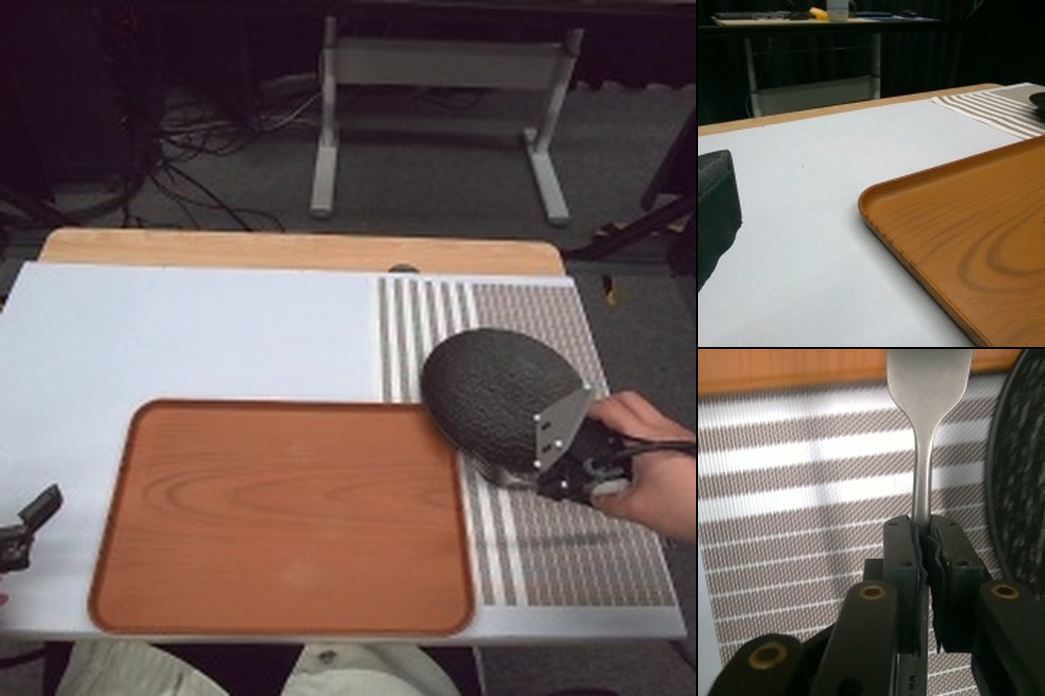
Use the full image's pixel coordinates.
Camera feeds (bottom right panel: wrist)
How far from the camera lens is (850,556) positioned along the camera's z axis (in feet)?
0.550

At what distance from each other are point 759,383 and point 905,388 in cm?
9.0

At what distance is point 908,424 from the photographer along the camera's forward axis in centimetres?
16.6

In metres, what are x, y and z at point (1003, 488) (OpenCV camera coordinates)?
(0.063, -0.016, 0.146)

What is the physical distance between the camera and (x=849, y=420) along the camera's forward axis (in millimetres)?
163

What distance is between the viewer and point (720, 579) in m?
0.164

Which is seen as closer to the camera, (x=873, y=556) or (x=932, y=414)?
(x=932, y=414)

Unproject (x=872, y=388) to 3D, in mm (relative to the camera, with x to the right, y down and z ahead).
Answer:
(1, -69, 163)

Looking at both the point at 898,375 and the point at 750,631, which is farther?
the point at 750,631

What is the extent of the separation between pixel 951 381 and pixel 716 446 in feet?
0.394

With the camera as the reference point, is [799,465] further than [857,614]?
Yes

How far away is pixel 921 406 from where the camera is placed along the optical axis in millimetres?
96

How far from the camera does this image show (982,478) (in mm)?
171

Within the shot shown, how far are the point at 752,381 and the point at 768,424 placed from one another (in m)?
0.021

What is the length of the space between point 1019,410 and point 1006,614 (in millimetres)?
118

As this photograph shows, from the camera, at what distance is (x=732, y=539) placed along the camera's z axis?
16.3 centimetres

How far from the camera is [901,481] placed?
0.167 m
